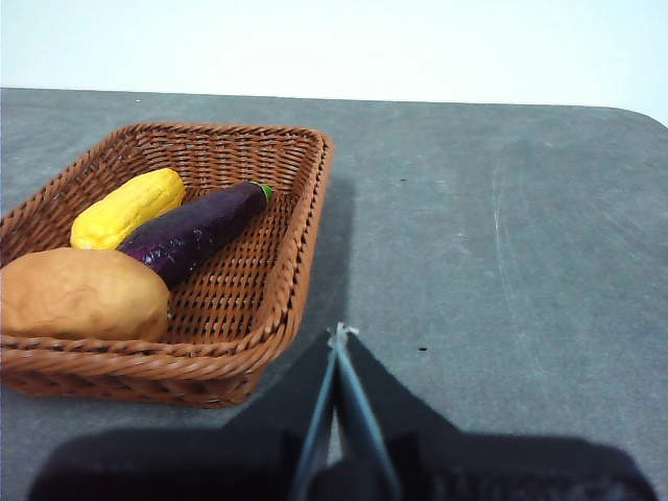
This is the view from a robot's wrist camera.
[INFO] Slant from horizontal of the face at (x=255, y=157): 74 deg
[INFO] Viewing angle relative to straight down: 56 deg
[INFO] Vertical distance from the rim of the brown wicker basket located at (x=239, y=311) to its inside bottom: 0.055 m
